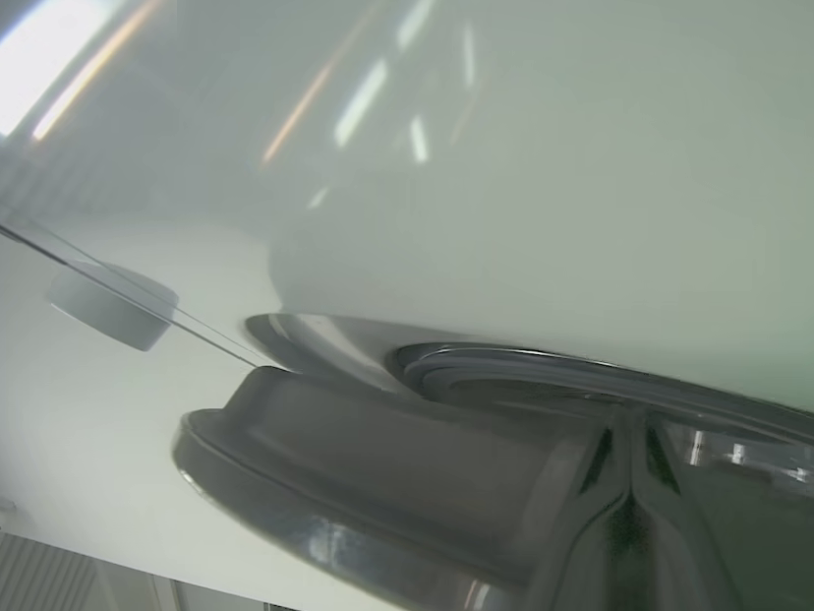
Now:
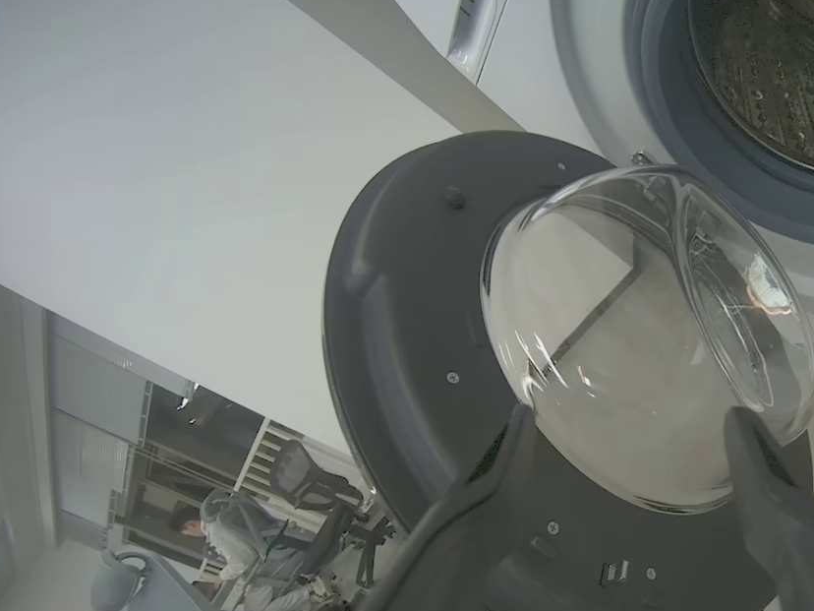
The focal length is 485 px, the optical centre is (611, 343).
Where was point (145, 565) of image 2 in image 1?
out of view
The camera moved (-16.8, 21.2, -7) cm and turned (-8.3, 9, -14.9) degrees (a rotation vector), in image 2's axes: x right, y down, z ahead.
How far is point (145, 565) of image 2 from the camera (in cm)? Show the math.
In image 1: out of view, so can't triangulate
Estimated depth: about 92.7 cm
